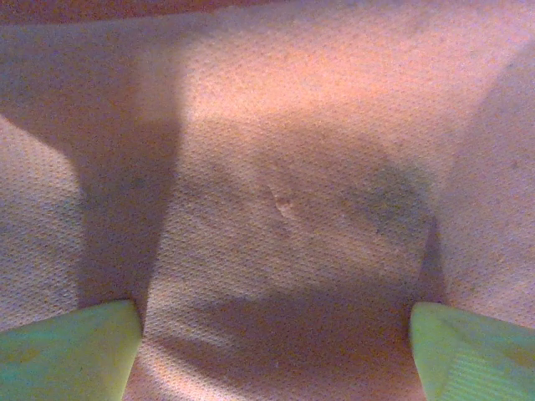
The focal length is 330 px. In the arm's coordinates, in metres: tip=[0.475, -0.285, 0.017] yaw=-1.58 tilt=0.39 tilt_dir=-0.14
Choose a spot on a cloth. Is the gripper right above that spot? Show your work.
Cloth: pixel (279, 175)
Spot straight below the gripper: (271, 317)
Error right in the image: about 0.002 m
Error up in the image: about 0.041 m
Image right, in the arm's axes = (cos(yaw), sin(yaw)) = (cos(-1.58), sin(-1.58)) = (-0.009, -1.000)
Image up, in the arm's axes = (-sin(yaw), cos(yaw)) = (1.000, -0.009)
Move = error right * image right + error up * image up = 0.002 * (-0.009, -1.000) + 0.041 * (1.000, -0.009) = (0.041, -0.002) m
New position = tip + move = (0.475, -0.285) + (0.041, -0.002) = (0.516, -0.287) m
Length of the move = sqrt(0.041^2 + (-0.002)^2) = 0.041 m
Lined up (within 0.02 m)? 0.041 >= 0.02, so no
